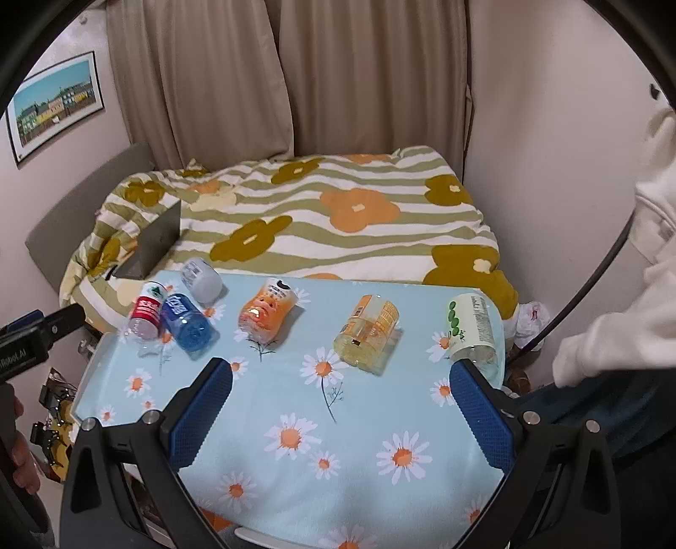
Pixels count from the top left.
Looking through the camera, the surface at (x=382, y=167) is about 118 centimeters away.
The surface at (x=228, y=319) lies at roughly 41 centimeters from the camera.
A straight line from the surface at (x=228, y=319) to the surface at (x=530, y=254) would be 91 centimeters long.
